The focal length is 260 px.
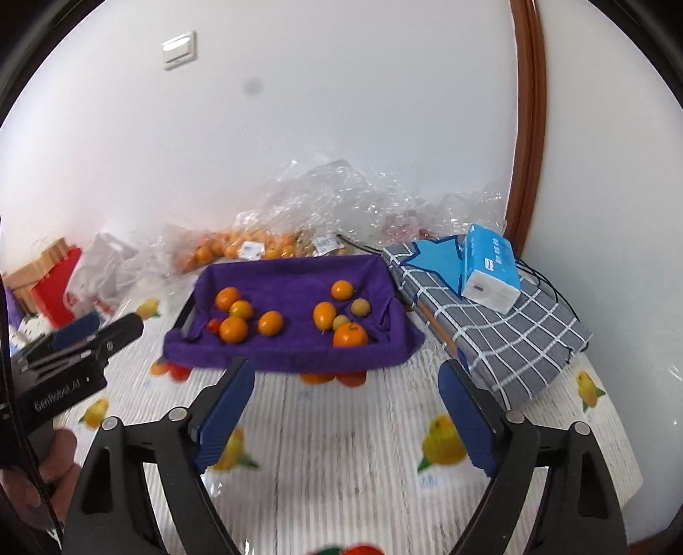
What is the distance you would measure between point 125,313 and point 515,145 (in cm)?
98.0

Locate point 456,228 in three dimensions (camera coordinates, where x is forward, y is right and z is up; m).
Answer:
(0.534, 0.252, 0.109)

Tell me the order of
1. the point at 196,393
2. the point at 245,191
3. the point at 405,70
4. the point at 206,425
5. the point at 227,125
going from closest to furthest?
the point at 206,425 < the point at 196,393 < the point at 405,70 < the point at 227,125 < the point at 245,191

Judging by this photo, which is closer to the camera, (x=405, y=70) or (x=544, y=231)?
(x=405, y=70)

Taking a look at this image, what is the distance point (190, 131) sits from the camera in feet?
1.520

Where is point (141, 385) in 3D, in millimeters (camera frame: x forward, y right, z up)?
(285, -301, -156)

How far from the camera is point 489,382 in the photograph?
0.246 meters

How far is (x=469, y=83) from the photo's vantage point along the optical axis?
16.54 inches

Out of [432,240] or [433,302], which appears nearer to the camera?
[433,302]

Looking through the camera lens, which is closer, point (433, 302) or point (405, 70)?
point (433, 302)

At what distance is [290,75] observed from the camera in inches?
16.57

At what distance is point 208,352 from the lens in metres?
0.303

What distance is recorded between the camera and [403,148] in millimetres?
520

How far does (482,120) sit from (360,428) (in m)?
0.653

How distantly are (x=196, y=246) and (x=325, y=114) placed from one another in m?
0.393

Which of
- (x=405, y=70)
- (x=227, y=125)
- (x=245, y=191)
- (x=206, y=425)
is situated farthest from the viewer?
(x=245, y=191)

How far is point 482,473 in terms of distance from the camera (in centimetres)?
18.6

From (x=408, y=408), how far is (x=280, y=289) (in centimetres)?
28.7

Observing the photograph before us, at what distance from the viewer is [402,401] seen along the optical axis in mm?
275

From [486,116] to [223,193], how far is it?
2.119 ft

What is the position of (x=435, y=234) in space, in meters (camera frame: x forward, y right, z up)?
(0.528, 0.199, 0.092)

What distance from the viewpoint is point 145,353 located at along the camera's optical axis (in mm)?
335

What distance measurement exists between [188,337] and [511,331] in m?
0.485
